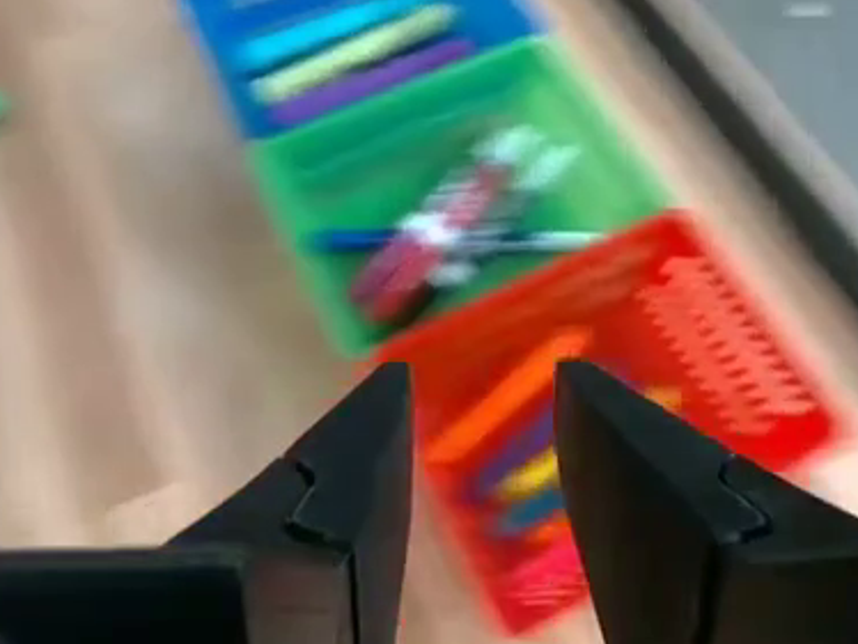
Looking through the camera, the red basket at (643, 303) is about 35 centimetres away.
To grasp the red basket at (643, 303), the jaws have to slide right.
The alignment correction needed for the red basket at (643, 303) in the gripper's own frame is 9 centimetres to the right and 9 centimetres down.
